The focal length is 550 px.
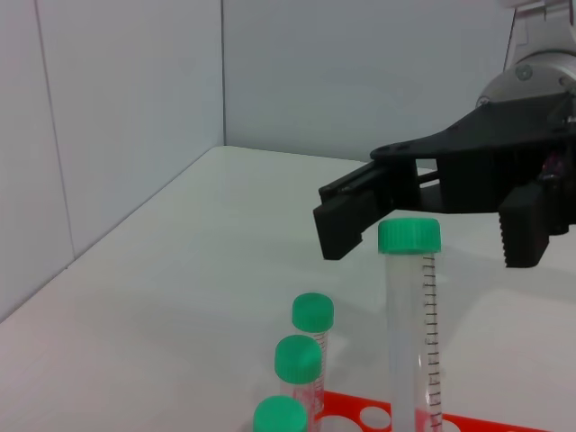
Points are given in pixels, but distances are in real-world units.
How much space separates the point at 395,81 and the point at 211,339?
478 millimetres

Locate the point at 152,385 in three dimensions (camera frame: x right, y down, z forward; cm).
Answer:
(-9.0, 11.6, 38.2)

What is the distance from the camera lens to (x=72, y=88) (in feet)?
1.57

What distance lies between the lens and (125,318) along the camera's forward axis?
1.472ft

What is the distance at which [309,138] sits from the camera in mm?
818

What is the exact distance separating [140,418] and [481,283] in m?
0.33

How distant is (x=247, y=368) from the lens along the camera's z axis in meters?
0.40

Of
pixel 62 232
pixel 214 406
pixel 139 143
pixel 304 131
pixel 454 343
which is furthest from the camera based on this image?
pixel 304 131

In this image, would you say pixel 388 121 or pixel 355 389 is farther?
pixel 388 121

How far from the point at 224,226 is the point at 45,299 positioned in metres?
0.20

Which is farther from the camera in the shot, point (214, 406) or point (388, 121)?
point (388, 121)

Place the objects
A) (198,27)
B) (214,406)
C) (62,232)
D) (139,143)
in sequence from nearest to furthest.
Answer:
(214,406) < (62,232) < (139,143) < (198,27)

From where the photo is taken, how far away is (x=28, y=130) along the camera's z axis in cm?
43.4

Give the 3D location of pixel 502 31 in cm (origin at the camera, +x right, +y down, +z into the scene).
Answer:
(27.7, -23.4, 69.4)

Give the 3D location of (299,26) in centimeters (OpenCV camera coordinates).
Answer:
(2.4, -26.2, 75.1)

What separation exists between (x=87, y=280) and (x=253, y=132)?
0.41 metres

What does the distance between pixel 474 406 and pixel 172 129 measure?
465mm

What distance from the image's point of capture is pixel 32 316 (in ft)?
1.46

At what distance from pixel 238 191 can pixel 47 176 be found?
263mm

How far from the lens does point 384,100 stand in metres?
0.77

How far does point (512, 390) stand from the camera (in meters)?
0.39

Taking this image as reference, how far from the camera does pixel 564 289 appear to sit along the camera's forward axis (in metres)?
0.52
